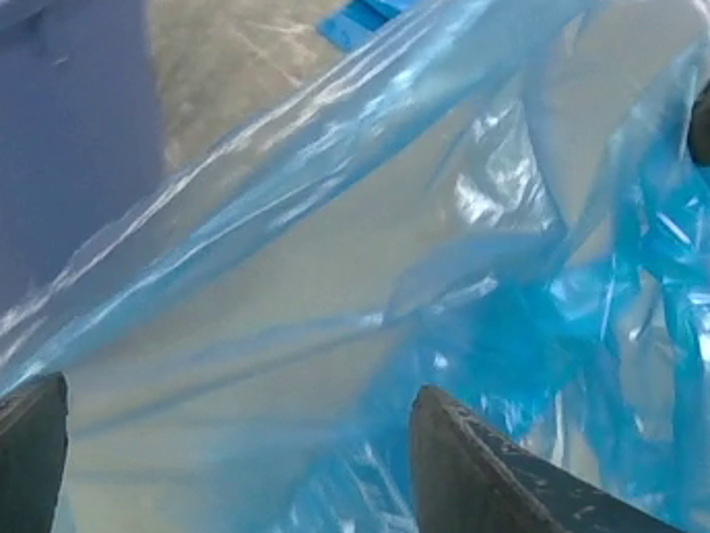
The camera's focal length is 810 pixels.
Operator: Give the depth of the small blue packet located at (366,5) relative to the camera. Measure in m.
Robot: 0.664
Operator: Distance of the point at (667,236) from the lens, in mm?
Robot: 189
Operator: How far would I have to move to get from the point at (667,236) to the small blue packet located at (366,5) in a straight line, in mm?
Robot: 520
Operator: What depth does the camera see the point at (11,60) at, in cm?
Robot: 25.5
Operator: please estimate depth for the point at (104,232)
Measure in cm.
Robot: 37.4
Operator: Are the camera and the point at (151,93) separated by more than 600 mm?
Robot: No.
